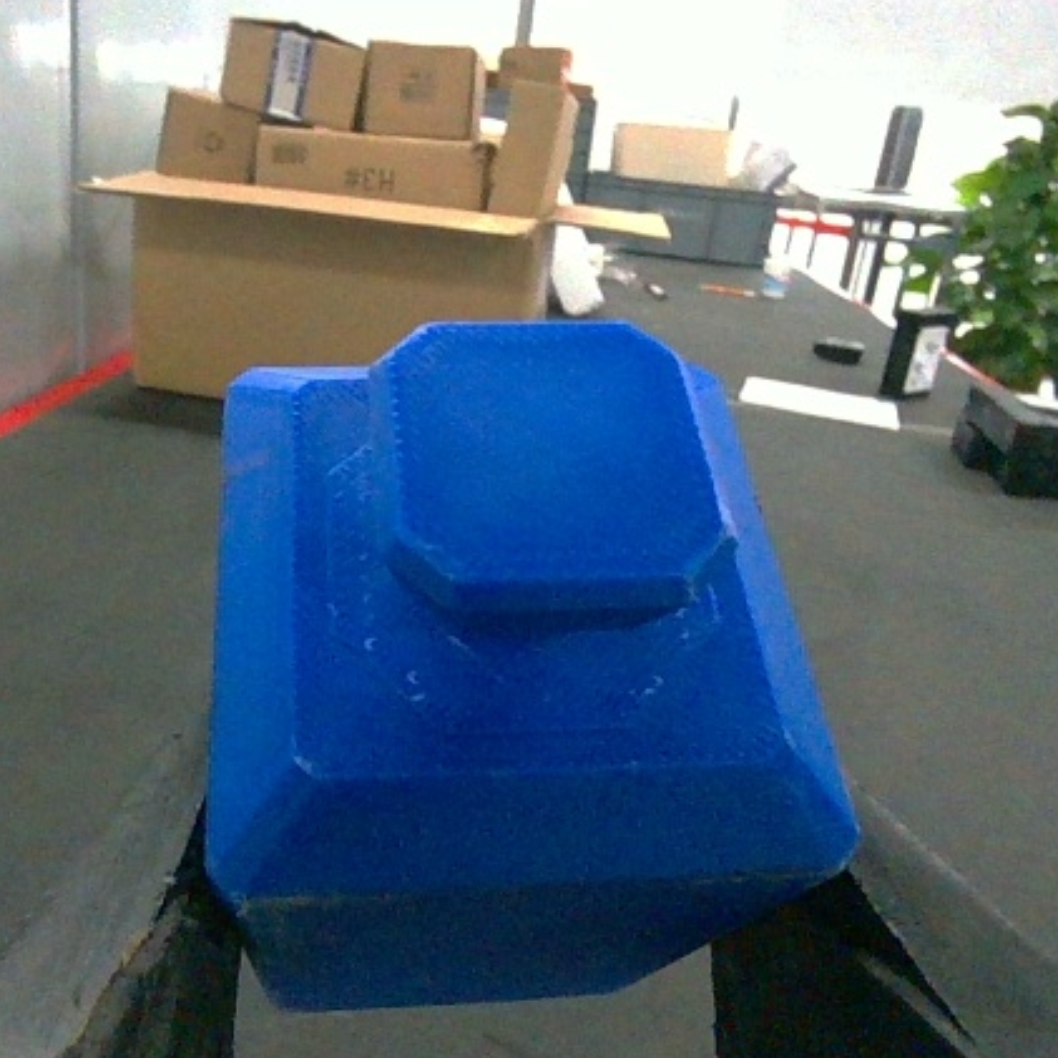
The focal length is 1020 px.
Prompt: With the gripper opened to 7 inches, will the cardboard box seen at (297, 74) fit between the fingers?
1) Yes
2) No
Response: 1

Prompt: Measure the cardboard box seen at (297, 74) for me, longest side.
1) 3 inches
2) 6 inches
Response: 2

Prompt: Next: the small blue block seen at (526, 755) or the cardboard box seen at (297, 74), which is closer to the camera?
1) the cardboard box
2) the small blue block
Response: 2

